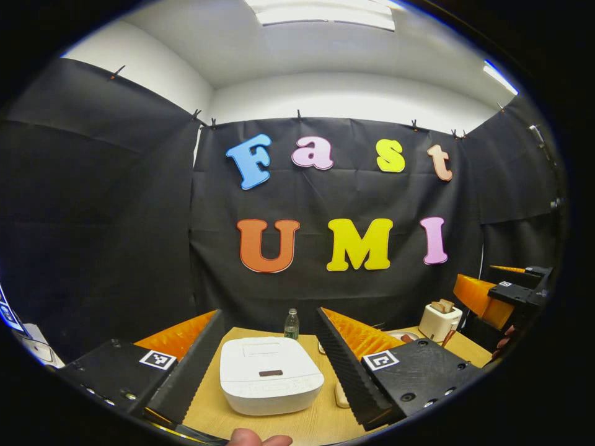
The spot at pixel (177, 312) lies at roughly 30 in from the camera.
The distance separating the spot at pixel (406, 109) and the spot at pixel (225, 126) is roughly 60 in.
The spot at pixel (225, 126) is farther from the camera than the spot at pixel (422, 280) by 10 in.
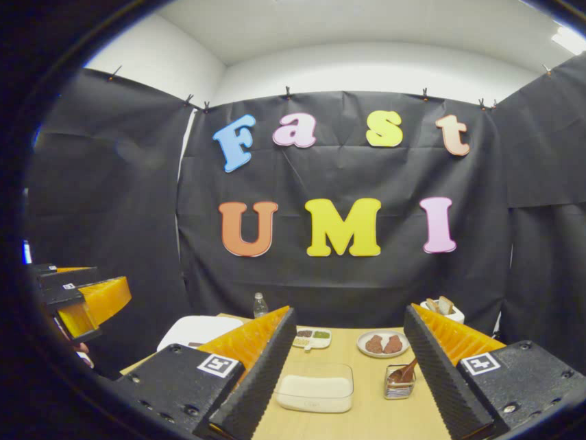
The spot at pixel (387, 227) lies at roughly 39 in from the camera.
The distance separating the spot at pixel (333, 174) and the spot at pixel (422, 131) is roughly 24 in.
